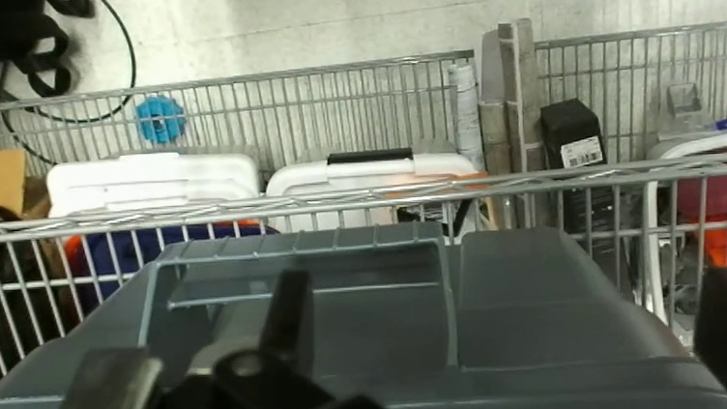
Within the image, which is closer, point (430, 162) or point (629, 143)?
point (430, 162)

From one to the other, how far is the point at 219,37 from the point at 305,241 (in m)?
0.988

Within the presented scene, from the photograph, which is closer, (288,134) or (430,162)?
(430,162)

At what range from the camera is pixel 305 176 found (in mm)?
952

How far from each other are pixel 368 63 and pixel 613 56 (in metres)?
0.399

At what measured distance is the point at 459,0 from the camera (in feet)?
3.897

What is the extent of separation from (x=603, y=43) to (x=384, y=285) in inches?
36.45

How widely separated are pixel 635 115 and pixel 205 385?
1.175 meters

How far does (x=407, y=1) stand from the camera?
47.02 inches

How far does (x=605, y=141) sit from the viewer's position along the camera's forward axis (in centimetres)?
117.8

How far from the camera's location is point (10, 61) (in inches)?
48.11

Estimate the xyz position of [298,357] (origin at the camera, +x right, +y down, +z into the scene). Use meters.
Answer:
(-0.012, 0.028, 0.128)

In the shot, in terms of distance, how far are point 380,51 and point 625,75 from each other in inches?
16.01

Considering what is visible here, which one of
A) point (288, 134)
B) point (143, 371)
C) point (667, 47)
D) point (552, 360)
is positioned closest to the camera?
point (143, 371)

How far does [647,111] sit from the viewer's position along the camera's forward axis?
1159 mm

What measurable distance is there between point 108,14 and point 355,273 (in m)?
1.036

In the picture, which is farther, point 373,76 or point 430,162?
point 373,76

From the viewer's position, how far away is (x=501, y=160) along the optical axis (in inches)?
42.81

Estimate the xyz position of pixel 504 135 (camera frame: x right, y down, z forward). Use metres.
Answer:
(0.214, -0.104, 1.074)

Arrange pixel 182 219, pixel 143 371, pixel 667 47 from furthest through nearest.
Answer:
pixel 667 47 > pixel 182 219 > pixel 143 371

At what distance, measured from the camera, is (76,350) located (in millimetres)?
389

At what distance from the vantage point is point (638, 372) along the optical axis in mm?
259

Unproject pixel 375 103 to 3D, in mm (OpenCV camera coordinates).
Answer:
(21, -173, 1222)
